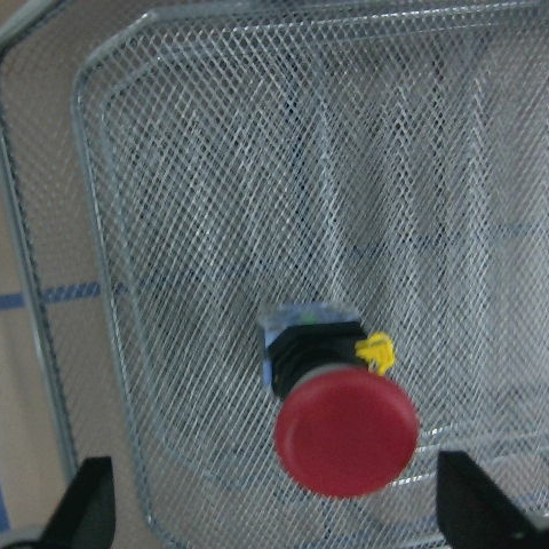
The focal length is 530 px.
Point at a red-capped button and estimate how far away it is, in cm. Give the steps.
Position in the image: (345, 434)
Edges: (283, 407), (410, 459)
Span in the image = √((410 - 283)² + (459 - 407)²) = 137 px
Actual span ≈ 3.7 cm
Distance = focal length × actual span / span in the image = 530 × 3.7 / 137 = 14.3 cm
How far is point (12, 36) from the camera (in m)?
0.158
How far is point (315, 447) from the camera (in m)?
0.143
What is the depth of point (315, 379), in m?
0.144
